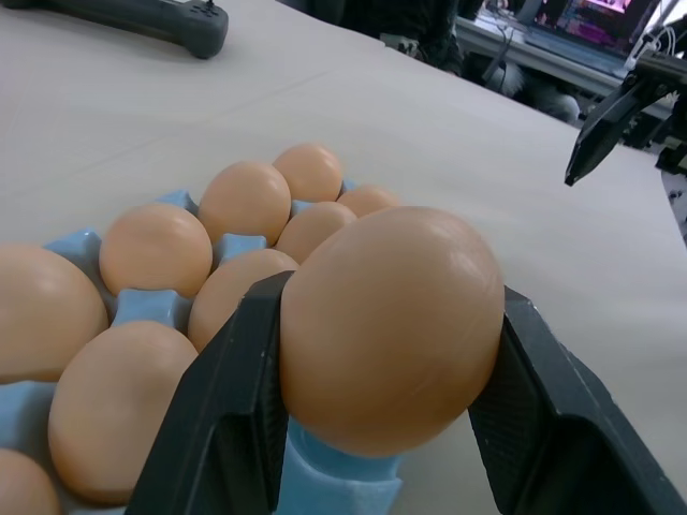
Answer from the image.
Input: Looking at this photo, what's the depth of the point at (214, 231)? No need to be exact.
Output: 7 inches
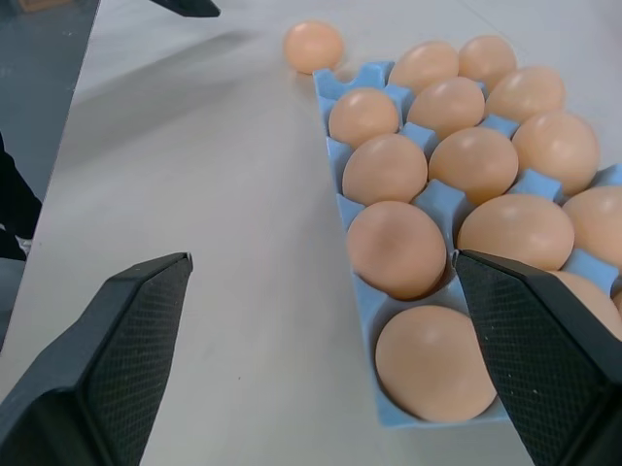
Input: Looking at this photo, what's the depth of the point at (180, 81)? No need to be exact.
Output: 13 inches
